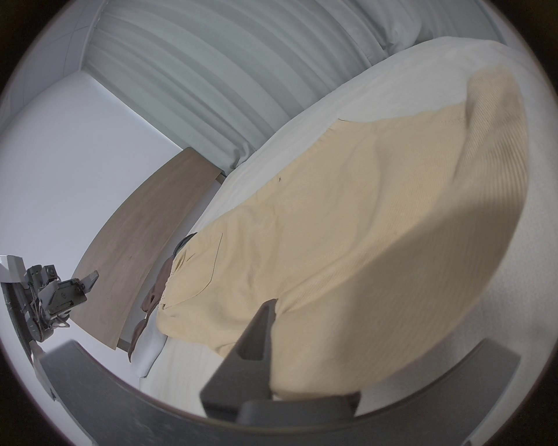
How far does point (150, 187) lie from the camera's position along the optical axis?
0.819 metres

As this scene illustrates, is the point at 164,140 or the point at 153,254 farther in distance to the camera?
the point at 164,140

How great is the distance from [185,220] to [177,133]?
30.37 inches

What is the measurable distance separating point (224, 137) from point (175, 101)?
0.514 m

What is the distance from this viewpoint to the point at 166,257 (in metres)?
0.772

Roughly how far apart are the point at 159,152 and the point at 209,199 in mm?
624

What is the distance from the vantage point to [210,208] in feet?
2.606

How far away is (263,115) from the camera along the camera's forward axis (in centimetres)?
89.0

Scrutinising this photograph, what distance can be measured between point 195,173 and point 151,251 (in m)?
0.692

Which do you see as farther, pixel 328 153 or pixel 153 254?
pixel 153 254

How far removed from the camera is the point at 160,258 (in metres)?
0.745

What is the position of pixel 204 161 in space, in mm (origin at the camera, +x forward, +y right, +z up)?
(1194, -656, 545)

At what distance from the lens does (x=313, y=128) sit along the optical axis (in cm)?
33.2

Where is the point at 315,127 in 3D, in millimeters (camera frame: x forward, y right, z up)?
(323, 88, 232)

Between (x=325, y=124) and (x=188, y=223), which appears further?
(x=188, y=223)

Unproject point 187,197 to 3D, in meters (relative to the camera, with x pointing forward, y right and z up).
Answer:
(1.000, -0.671, 0.194)

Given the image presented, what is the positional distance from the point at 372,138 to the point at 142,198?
1.169m

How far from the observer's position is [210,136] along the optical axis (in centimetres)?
104.2

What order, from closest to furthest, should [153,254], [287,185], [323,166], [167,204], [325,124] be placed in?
1. [323,166]
2. [287,185]
3. [325,124]
4. [153,254]
5. [167,204]

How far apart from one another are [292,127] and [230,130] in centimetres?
66.8

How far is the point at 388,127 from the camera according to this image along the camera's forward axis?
116mm

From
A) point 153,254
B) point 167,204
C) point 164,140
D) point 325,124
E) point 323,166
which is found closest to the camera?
point 323,166

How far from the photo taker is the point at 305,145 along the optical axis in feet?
0.939
